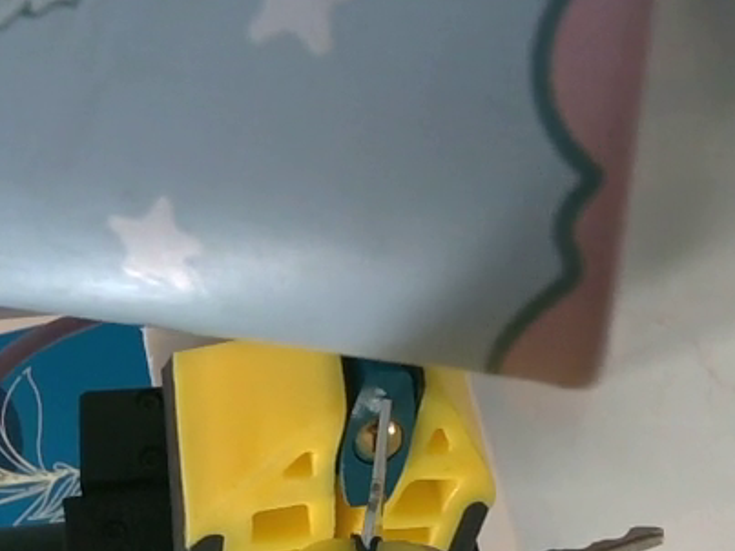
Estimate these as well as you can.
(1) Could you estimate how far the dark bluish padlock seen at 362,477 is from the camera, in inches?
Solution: Around 4.5 in.
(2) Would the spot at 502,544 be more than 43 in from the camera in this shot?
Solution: No.
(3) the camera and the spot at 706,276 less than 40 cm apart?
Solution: Yes.
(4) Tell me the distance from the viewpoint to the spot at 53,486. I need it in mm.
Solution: Around 795 mm.
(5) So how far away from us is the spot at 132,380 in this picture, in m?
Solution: Around 0.837 m.
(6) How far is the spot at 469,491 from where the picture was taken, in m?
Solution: Around 0.128 m.
